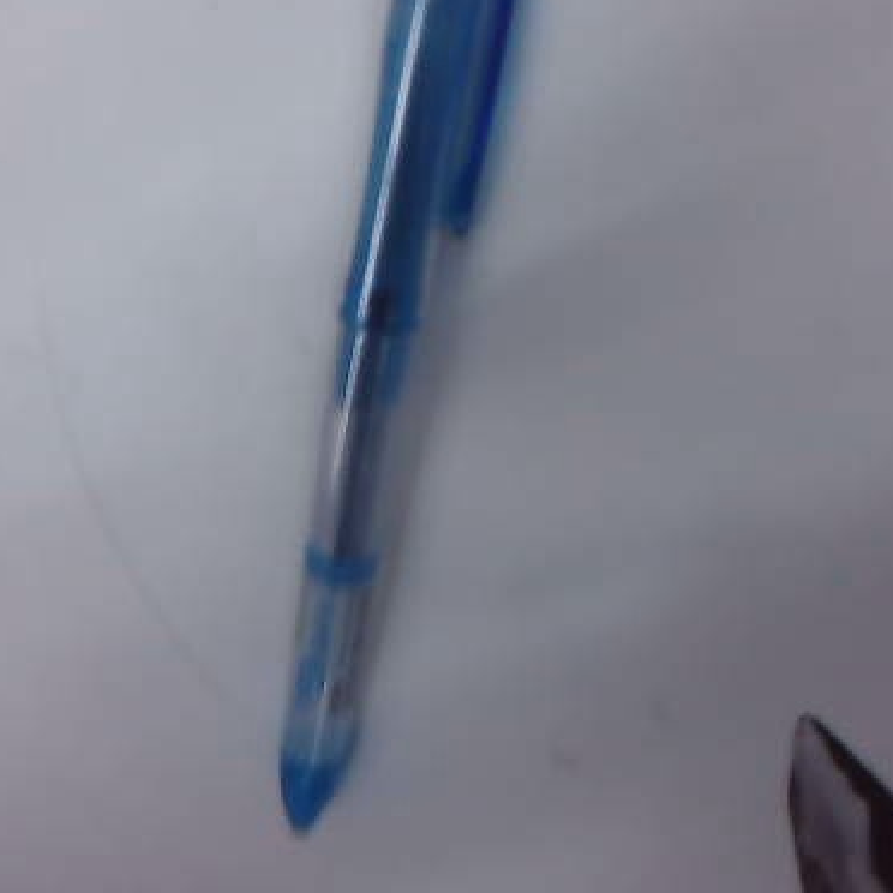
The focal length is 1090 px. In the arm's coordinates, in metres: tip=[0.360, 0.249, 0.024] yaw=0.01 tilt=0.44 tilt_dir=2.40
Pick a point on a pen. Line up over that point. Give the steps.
Pen: at (445, 34)
Spot straight below the gripper: (557, 465)
Offset right in the image ~ -0.014 m
Offset up in the image ~ 0.060 m
Image right, in the arm's axes = (cos(yaw), sin(yaw)) = (cos(0.01), sin(0.01)) = (1.000, 0.010)
Image up, in the arm's axes = (-sin(yaw), cos(yaw)) = (-0.010, 1.000)
Move = offset right * image right + offset up * image up = -0.014 * (1.000, 0.010) + 0.060 * (-0.010, 1.000) = (-0.015, 0.060) m
New position = tip + move = (0.360, 0.249) + (-0.015, 0.060) = (0.345, 0.309) m
Distance to move = sqrt((-0.015)**2 + 0.060**2) = 0.062 m
Lined up before moving (within 0.02 m)? 0.062 >= 0.02, so no
